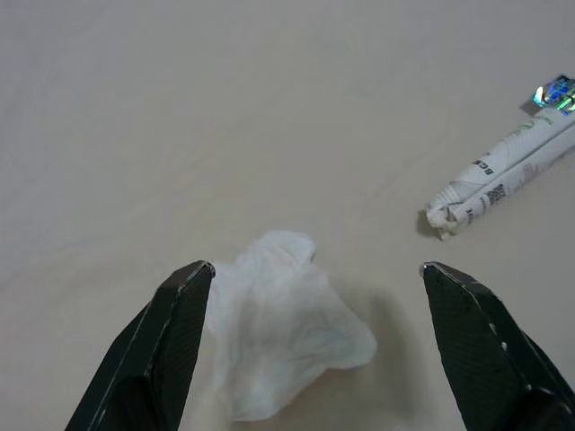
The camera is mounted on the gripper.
Of the surface at (305,285) and the surface at (171,334), the lower depth value goes to the surface at (171,334).
Measured point to point, the surface at (305,285) and the surface at (125,384) are 5.5 inches apart.
The scene depth at the surface at (135,397) is 2.6 inches.
